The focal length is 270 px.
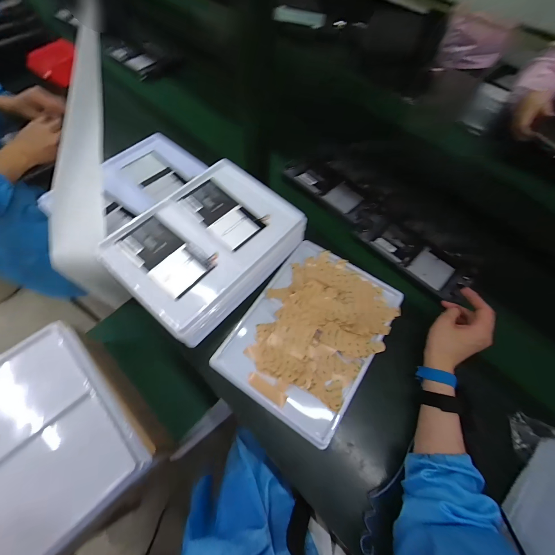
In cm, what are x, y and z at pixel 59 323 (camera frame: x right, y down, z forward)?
(-42.7, 9.1, 52.7)

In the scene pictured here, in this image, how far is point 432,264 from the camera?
23.21 inches

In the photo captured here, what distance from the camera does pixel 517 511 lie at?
50.6 centimetres

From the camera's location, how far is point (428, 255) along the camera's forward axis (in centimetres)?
59.9

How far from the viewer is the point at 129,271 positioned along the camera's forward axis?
47.4 centimetres

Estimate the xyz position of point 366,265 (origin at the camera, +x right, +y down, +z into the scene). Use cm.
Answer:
(20.7, -2.7, 62.5)

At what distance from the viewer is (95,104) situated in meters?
0.521

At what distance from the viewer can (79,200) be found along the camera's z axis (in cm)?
51.5

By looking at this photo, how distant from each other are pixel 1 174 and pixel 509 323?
122.8 centimetres

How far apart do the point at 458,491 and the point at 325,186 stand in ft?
2.058

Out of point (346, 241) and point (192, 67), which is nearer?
point (346, 241)

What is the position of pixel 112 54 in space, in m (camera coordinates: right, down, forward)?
(-0.571, -0.771, 0.932)

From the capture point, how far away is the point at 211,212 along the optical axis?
54.9cm

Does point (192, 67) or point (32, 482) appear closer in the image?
point (32, 482)

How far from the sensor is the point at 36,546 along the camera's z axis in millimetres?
485

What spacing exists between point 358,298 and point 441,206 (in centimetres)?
67.6

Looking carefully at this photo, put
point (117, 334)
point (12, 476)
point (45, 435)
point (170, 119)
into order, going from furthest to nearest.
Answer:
point (170, 119) → point (117, 334) → point (45, 435) → point (12, 476)

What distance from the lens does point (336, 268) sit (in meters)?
0.572

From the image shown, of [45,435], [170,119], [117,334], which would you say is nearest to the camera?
[45,435]

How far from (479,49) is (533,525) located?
2097 mm

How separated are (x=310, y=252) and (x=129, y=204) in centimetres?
42.1

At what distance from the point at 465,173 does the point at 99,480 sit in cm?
134.7

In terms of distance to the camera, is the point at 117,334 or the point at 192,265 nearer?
the point at 192,265
